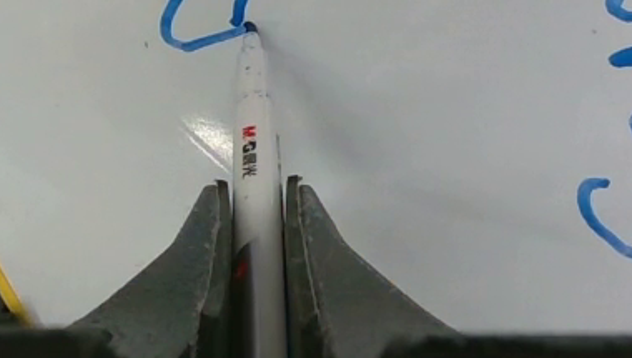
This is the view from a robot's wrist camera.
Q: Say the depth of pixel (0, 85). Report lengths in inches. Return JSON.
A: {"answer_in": 8.4}
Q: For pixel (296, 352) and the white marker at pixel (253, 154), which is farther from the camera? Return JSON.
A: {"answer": "white marker at pixel (253, 154)"}
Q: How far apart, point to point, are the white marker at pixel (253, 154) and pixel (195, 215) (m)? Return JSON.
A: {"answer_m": 0.028}
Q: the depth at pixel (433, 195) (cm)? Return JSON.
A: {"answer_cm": 18.7}
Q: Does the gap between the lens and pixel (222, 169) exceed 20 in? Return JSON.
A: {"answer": false}
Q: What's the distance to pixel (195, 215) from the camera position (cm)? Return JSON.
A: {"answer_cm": 12.3}
